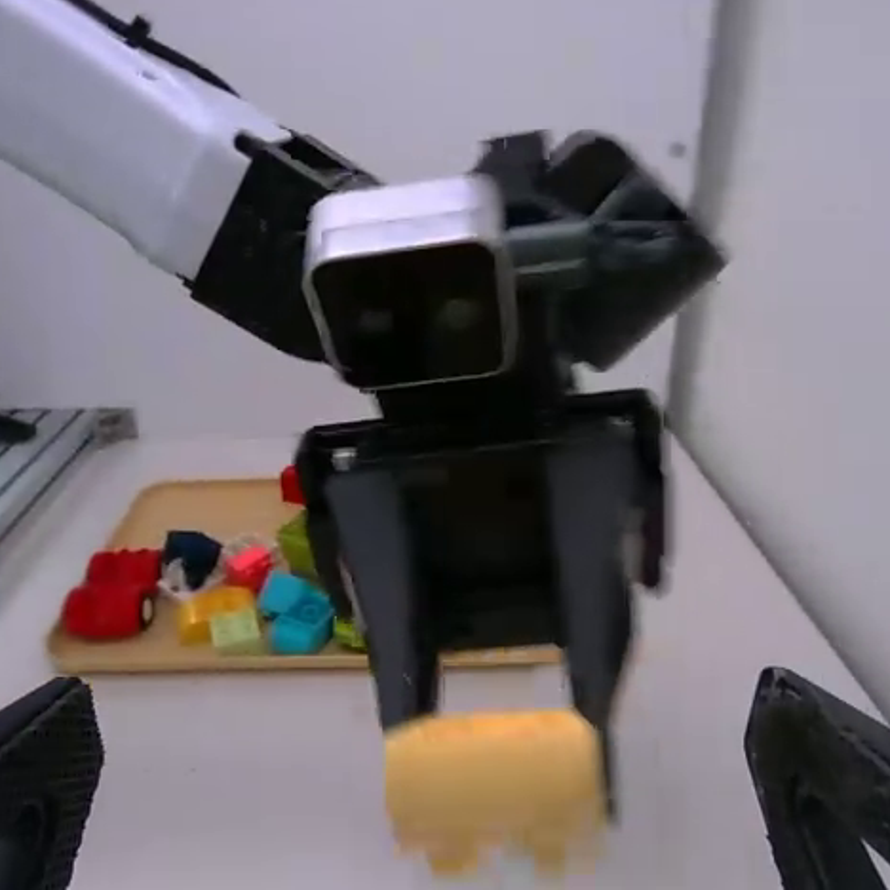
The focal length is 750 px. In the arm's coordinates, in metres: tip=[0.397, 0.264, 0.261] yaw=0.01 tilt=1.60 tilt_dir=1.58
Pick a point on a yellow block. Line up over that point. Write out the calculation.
Yellow block: pixel (478, 780)
Spot straight below the gripper: below the picture
Error right in the picture ≈ 0.008 m
Error up in the picture ≈ 0.011 m
Picture right, in the arm's axes = (cos(yaw), sin(yaw)) = (cos(0.01), sin(0.01)) = (1.000, 0.010)
Picture up, in the arm's axes = (-sin(yaw), cos(yaw)) = (-0.010, 1.000)
Move = error right × picture right + error up × picture up = 0.008 × (1.000, 0.010) + 0.011 × (-0.010, 1.000) = (0.008, 0.011) m
New position = tip + move = (0.397, 0.264) + (0.008, 0.011) = (0.405, 0.275) m
Length of the move = √(0.008² + 0.011²) = 0.014 m
Lined up before moving (within 0.02 m)? 0.014 < 0.02, so yes
